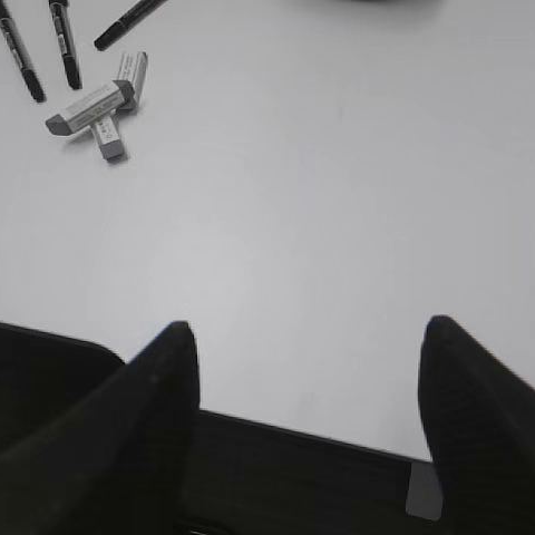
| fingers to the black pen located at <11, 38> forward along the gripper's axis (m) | 0.378 |
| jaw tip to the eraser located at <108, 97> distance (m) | 0.338 |
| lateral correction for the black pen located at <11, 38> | left |
